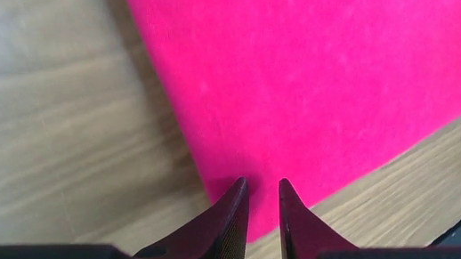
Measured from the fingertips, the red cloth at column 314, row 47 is 0.068m away.
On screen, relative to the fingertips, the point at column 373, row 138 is higher.
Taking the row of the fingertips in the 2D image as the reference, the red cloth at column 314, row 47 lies above it.
